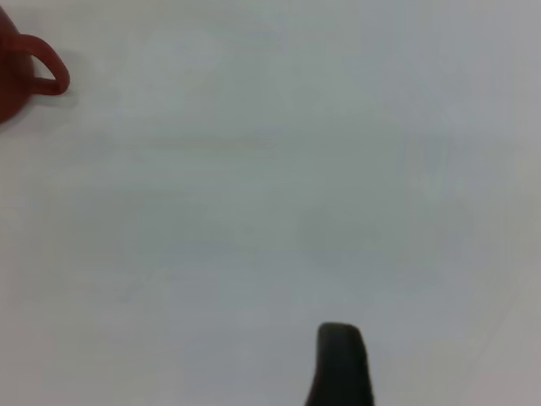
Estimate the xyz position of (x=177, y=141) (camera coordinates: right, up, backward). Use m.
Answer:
(-0.078, 0.052, -0.561)

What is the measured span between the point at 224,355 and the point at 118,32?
317 mm

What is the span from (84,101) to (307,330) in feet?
0.903

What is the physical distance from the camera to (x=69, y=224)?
52.5cm

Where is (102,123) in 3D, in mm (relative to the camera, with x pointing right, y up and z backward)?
(-143, 68, -569)

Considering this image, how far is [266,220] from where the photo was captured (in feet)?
1.734

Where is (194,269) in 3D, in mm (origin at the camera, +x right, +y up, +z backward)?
(-58, -50, -509)

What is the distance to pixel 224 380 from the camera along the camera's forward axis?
47.1 cm

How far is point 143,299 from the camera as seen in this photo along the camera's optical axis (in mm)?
498

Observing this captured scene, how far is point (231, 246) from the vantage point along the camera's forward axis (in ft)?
1.700

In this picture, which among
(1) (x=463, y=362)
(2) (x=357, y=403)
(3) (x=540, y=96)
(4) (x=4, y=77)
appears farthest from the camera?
(3) (x=540, y=96)

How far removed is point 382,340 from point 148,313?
16.9 cm

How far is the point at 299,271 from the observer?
50.9 centimetres

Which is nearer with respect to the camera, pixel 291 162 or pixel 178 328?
pixel 178 328

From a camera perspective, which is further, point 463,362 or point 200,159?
point 200,159

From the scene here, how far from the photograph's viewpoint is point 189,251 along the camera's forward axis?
1.691ft

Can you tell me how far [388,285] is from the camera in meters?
0.506

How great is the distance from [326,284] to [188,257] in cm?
10.7

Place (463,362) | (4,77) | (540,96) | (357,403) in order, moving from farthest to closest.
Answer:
(540,96), (4,77), (463,362), (357,403)

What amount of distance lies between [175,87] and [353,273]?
8.91 inches

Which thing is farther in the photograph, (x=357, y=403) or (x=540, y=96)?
(x=540, y=96)

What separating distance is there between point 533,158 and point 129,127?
1.098 ft

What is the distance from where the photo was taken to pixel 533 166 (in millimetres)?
555
